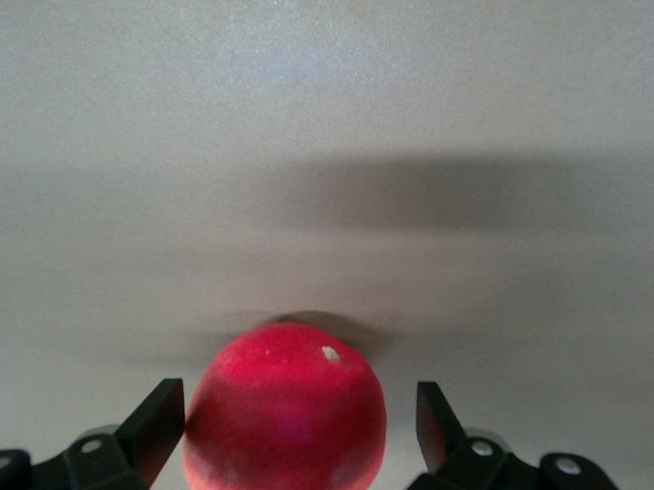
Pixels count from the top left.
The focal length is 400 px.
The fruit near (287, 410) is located 3.0 centimetres from the end effector's fingertips.
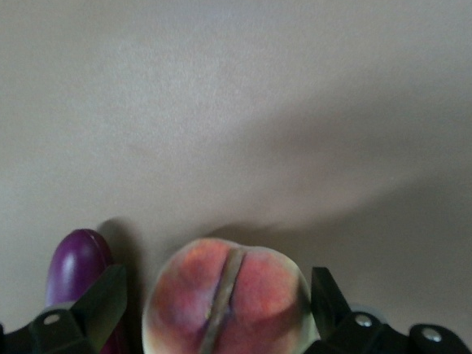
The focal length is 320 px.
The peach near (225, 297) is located 3.1 centimetres from the end effector's fingertips.
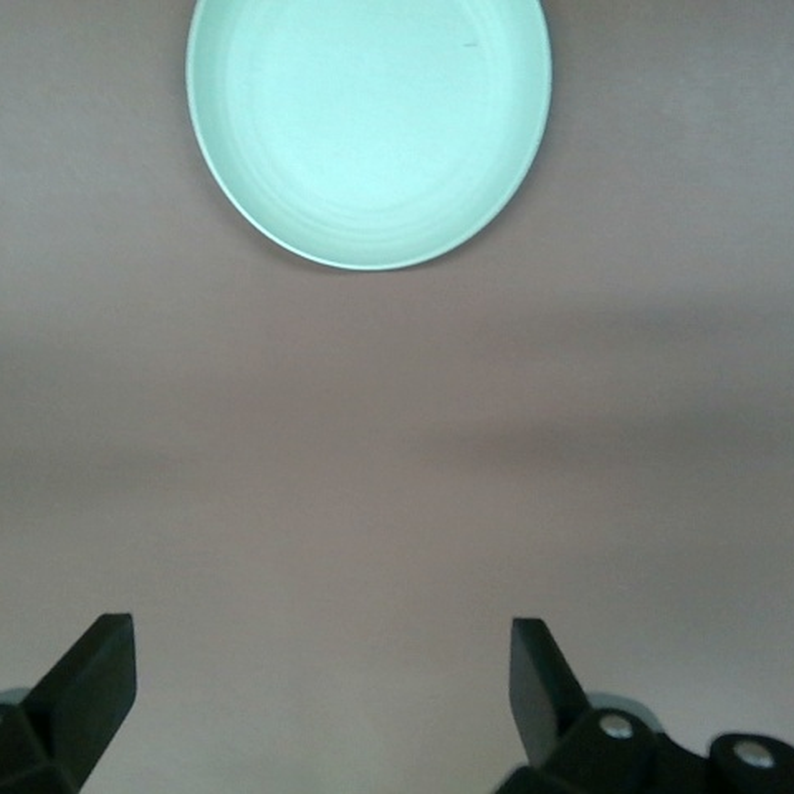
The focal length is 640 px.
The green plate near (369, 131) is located 35.2 centimetres from the end effector's fingertips.
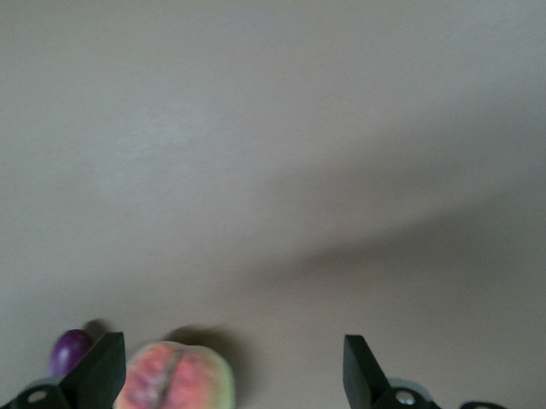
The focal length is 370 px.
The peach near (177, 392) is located 11.2 centimetres from the end effector's fingertips.
